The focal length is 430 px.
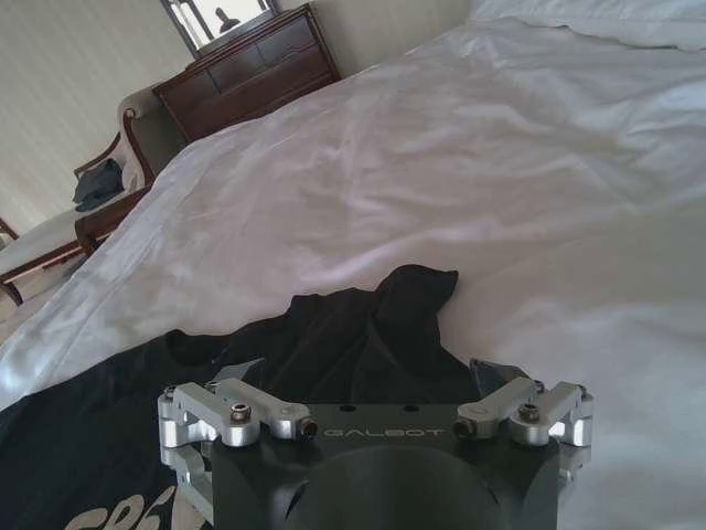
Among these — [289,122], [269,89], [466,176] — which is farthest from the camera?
[269,89]

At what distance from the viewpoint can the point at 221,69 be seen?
2754 mm

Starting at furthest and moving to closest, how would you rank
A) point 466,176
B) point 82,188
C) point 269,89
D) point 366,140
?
point 82,188 → point 269,89 → point 366,140 → point 466,176

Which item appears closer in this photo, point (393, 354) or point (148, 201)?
point (393, 354)

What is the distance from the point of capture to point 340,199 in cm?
59.7

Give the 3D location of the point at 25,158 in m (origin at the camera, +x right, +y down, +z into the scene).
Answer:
(-2.662, -0.901, 3.531)

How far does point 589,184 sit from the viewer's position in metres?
0.392

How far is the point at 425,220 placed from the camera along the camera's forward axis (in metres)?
0.466

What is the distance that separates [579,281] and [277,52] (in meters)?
2.829

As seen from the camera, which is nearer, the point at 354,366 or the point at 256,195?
the point at 354,366

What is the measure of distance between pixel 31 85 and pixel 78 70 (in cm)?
40.4

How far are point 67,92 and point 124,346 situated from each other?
3.622 meters

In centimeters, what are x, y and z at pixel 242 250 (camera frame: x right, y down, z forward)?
(-14.6, -2.4, 59.4)

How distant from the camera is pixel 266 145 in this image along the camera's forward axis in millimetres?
1031

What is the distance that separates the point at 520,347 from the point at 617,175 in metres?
0.216

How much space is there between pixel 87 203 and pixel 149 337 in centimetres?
313.9

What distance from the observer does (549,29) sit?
0.835m

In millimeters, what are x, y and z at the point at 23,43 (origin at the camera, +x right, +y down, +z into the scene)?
(-2338, -1613, 3089)

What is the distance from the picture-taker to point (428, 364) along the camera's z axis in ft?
0.970

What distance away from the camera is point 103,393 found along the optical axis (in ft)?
1.491

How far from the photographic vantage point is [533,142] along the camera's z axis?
19.50 inches

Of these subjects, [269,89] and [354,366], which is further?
[269,89]

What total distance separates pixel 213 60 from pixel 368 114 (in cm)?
234.1
